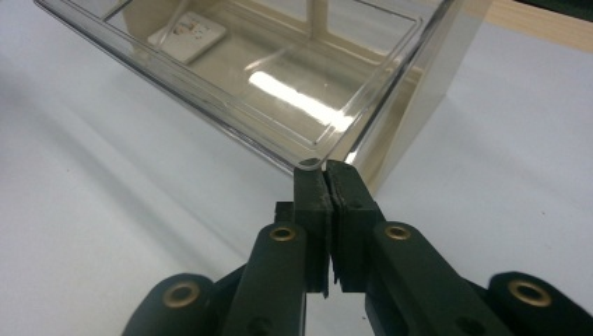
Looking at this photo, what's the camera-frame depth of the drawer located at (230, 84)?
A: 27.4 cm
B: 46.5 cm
A
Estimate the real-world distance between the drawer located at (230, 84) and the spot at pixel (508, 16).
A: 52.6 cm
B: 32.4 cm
B
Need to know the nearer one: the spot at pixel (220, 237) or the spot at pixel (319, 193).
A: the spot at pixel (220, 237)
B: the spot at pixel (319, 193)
B
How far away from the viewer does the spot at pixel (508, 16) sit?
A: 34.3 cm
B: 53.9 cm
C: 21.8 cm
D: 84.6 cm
A
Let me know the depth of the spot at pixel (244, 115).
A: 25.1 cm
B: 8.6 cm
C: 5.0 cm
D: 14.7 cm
A
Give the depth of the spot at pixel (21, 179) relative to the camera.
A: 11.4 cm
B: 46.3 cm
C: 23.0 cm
C
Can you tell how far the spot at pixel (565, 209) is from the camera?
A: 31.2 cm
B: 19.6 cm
B
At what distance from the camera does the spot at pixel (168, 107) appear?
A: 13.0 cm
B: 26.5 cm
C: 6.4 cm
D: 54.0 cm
B
